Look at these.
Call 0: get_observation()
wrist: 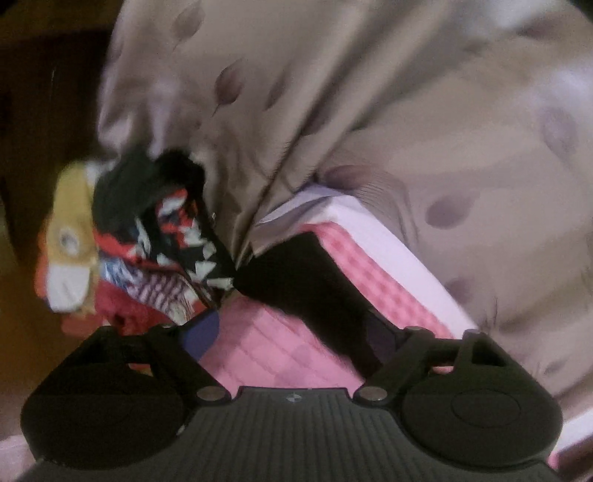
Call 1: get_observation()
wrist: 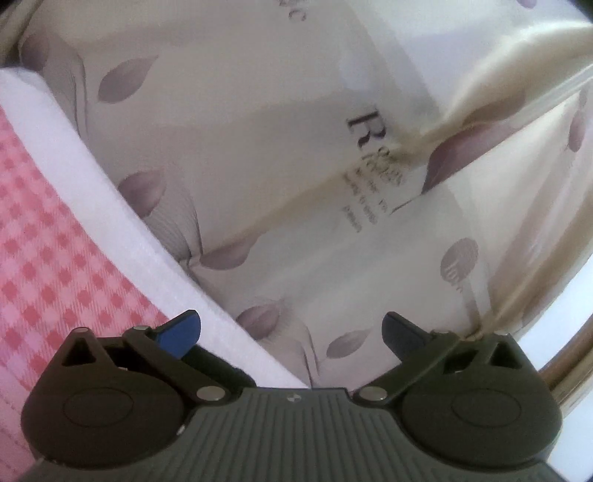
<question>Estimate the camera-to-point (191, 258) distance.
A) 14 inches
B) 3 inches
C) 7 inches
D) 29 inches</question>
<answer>A</answer>
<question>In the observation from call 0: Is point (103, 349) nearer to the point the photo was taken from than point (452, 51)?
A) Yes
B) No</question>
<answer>A</answer>
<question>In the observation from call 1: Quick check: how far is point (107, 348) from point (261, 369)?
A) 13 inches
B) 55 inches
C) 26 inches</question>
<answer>A</answer>
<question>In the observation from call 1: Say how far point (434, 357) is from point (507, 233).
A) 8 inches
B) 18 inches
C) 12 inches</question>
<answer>B</answer>
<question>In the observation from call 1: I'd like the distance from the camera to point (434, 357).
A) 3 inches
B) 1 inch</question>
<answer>A</answer>
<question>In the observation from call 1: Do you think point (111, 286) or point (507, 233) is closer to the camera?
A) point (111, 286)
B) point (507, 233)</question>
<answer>A</answer>
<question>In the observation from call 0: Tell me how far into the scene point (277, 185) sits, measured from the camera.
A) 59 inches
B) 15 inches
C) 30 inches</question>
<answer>B</answer>
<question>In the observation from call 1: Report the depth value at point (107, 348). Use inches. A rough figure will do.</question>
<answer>3 inches.</answer>
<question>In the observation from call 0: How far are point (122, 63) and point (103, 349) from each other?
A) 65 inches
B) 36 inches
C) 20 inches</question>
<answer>C</answer>
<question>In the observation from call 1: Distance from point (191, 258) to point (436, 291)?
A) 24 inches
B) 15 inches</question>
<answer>B</answer>
